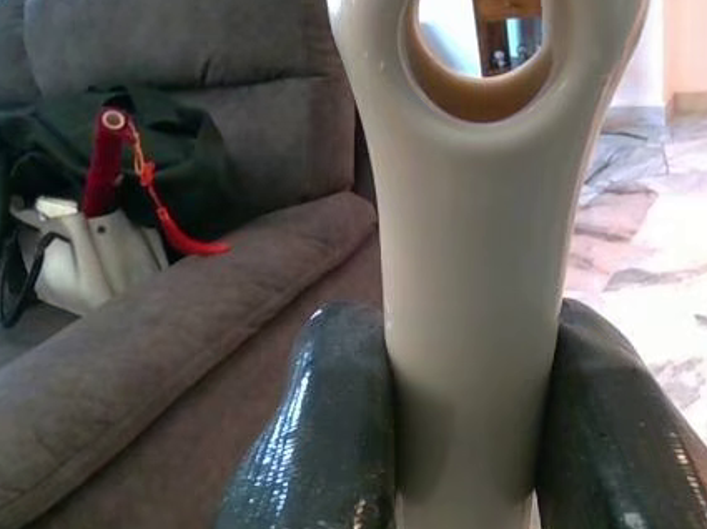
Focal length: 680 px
How far is the bag near 59,232 from where the picture was taken?
A. 30.6 cm B. 65.6 cm C. 44.8 cm D. 96.0 cm
Answer: D
Is it point 479,260 or point 202,208 that's farther from the camera?
A. point 202,208 B. point 479,260
Answer: A
Estimate the camera's range to the broom handle near 483,318.
A. 7.1 cm B. 0.7 cm C. 3.3 cm D. 1.5 cm
Answer: A
